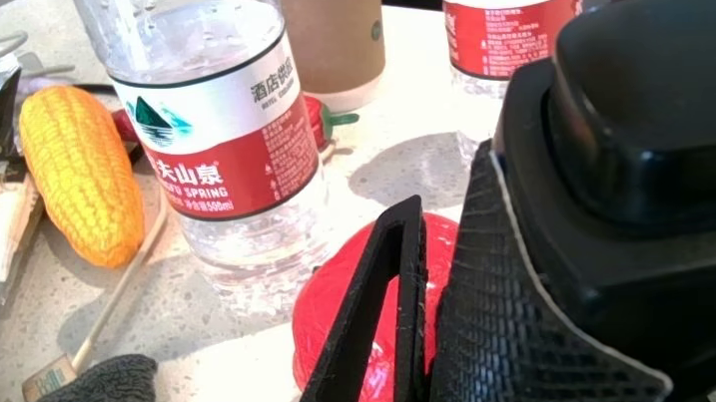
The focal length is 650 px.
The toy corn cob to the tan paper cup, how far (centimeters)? Somewhere around 16.0 centimetres.
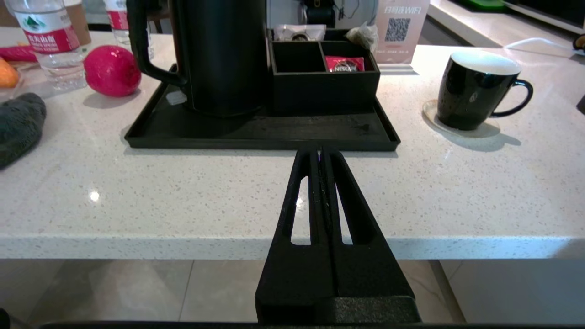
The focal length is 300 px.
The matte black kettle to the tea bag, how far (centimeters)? Somewhere around 24.6 centimetres.
